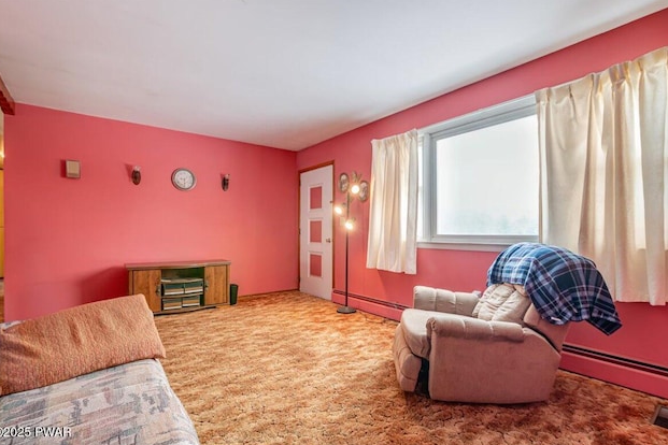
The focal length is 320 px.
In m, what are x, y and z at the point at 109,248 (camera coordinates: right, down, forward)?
(-2.84, 0.33, 4.06)

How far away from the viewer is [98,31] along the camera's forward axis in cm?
229

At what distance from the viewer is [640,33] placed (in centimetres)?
215

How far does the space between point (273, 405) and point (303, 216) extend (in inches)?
150

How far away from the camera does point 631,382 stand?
214cm

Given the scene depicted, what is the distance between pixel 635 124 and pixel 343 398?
2.61 metres

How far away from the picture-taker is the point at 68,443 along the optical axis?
901 millimetres

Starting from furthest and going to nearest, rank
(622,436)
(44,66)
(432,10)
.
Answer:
(44,66) → (432,10) → (622,436)

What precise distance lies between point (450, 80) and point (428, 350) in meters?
2.44

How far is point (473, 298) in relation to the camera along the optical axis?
256 centimetres

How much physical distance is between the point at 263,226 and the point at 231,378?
128 inches

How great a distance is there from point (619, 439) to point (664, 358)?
0.80 m

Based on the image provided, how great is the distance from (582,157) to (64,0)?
3609 millimetres

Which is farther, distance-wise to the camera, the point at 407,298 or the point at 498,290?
the point at 407,298

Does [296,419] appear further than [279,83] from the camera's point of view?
No

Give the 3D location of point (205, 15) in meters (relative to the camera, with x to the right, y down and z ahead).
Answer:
(-0.84, -1.37, 2.12)

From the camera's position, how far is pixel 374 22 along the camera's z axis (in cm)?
218

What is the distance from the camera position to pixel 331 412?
1.87 metres

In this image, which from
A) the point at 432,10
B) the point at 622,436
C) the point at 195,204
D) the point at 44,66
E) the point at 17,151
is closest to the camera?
the point at 622,436

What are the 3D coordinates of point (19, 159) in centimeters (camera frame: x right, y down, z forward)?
(-350, -70, 358)

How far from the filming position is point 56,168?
378 centimetres

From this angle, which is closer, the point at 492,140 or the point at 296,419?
the point at 296,419

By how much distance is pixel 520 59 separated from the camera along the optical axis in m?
2.66
